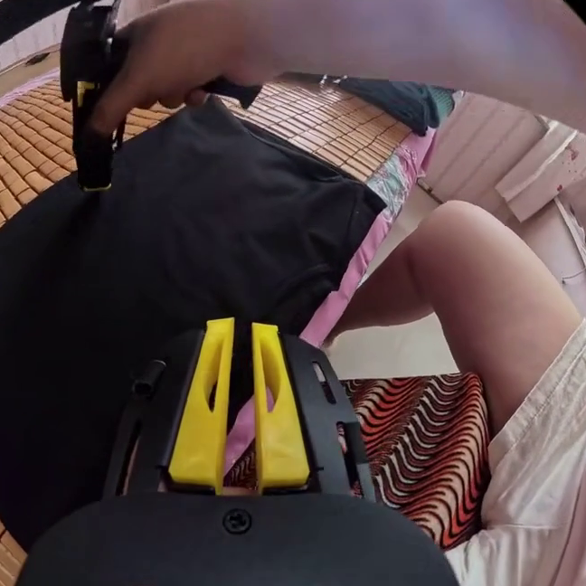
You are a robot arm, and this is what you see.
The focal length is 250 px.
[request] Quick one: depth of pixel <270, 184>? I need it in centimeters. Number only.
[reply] 26.2
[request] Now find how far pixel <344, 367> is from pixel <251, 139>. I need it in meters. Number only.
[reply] 0.775
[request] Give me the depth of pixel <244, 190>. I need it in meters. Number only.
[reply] 0.244
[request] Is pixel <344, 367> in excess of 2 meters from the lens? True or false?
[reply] false
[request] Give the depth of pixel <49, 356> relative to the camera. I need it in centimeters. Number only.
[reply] 12.0
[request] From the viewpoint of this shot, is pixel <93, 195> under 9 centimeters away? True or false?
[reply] false
